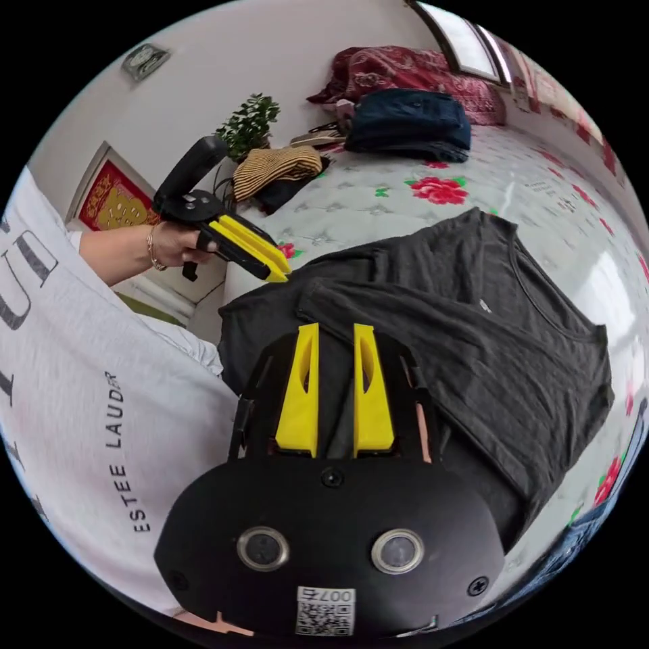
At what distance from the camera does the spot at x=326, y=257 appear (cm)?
31.9
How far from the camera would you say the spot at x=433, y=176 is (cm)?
34.6
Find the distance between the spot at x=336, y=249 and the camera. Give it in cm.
34.0
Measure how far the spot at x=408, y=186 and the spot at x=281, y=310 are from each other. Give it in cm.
42.1
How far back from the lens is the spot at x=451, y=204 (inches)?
11.4
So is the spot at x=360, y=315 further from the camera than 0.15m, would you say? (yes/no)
yes
